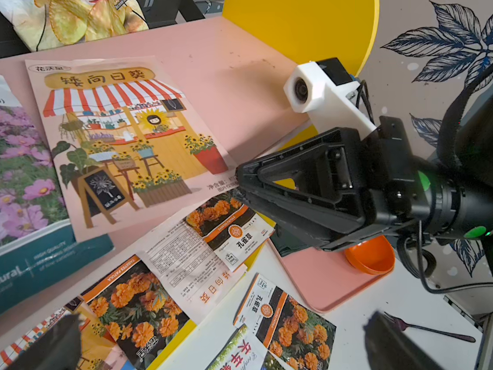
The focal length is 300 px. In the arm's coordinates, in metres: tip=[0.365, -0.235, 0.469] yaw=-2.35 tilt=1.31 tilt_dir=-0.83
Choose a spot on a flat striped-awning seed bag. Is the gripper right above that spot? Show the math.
Flat striped-awning seed bag: at (121, 137)
Spot straight below the gripper: (202, 368)
Offset right in the picture: about -0.065 m
Offset up in the picture: about 0.127 m
Picture right, in the arm's axes = (cos(yaw), sin(yaw)) = (cos(-2.35), sin(-2.35)) = (-0.703, -0.711)
Picture up, in the arm's axes = (-sin(yaw), cos(yaw)) = (0.711, -0.703)
Move = offset right * picture right + offset up * picture up = -0.065 * (-0.703, -0.711) + 0.127 * (0.711, -0.703) = (0.136, -0.043) m
Target = tip + move = (0.365, -0.235) + (0.136, -0.043) = (0.501, -0.278) m
Distance to move = sqrt(0.136^2 + (-0.043)^2) = 0.143 m
Lined up (within 0.02 m)? 0.143 >= 0.02, so no
